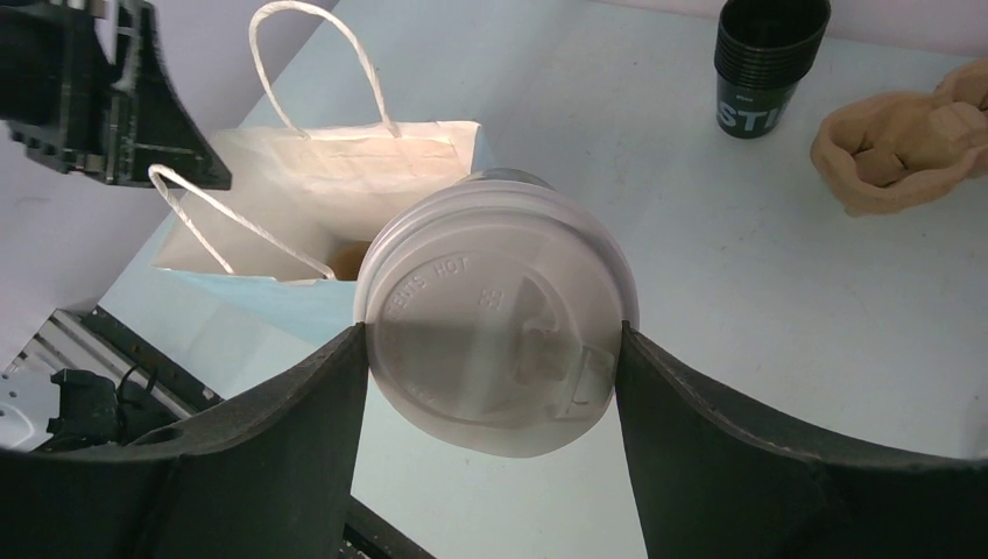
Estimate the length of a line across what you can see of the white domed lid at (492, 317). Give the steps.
Actual size ~ 8.3 cm
Edges: (446, 442), (543, 182)
Apparent size = sqrt((543 - 446)**2 + (442 - 182)**2) = 278 px
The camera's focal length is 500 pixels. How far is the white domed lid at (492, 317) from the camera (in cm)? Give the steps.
Distance from the camera = focal length * actual size / apparent size = 500 * 8.3 / 278 = 14.9 cm
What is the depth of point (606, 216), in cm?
56.2
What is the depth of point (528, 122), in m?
0.646
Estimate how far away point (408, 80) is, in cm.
73.6
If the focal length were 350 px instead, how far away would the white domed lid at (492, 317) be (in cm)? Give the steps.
Distance from the camera = focal length * actual size / apparent size = 350 * 8.3 / 278 = 10.4 cm
